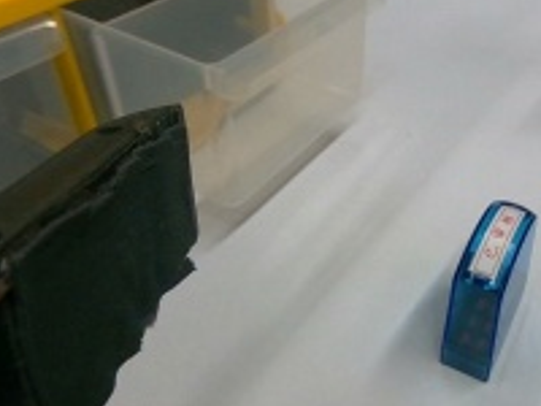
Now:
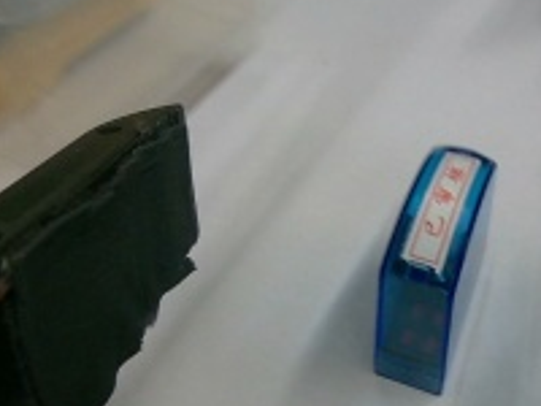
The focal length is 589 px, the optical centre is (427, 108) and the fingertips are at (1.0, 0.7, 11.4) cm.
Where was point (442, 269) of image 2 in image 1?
[494, 281]
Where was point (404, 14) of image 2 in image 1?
[473, 99]
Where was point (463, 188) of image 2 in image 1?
[512, 229]
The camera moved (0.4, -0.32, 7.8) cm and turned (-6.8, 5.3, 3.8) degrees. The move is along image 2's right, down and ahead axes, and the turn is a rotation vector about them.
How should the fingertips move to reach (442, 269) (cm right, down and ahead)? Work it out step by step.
Match in image 1: (494, 281)
Lens distortion: small
With the camera's turn undone = (494, 281) rotated by (6.8, -5.3, -3.8) degrees = (447, 204)
Parallax in y = 204 - 269 = -65 px
Pixels from centre = 204 - 108 = 96 px
Depth = (focal length * move down - pixels from centre * move ahead) / parallax = (589 * (-0.32) - 96 * 7.8) / (-65) = (-188.48 - 748.8) / (-65) = -937.28 / (-65) = 14.4 cm
Right of the camera = (x - centre x) * depth / focal length = (442 - 427) * 14.4 / 589 = 0.4 cm
Down from the camera = (y - centre y) * depth / focal length = (269 - 108) * 14.4 / 589 = 3.9 cm
From the fingertips = (right, down, depth) - fingertips = (0.4, 3.9, 14.4) - (1.0, 0.7, 11.4) = (-0.6, 3.2, 3.0) cm
Would closing now pinch that exact spot? no
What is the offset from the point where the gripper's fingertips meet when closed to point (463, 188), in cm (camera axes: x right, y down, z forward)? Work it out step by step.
Match in image 1: (512, 229)
Lens distortion: small
With the camera's turn undone = (512, 229) rotated by (6.8, -5.3, -3.8) degrees = (461, 153)
Parallax in y = 153 - 188 = -35 px
Pixels from centre = 153 - 108 = 45 px
Depth = (focal length * move down - pixels from centre * move ahead) / parallax = (589 * (-0.32) - 45 * 7.8) / (-35) = (-188.48 - 351) / (-35) = -539.48 / (-35) = 15.4 cm
Right of the camera = (x - centre x) * depth / focal length = (463 - 427) * 15.4 / 589 = 0.9 cm
Down from the camera = (y - centre y) * depth / focal length = (188 - 108) * 15.4 / 589 = 2.1 cm
From the fingertips = (right, down, depth) - fingertips = (0.9, 2.1, 15.4) - (1.0, 0.7, 11.4) = (-0.1, 1.4, 4.0) cm
Would closing now pinch that exact spot? no
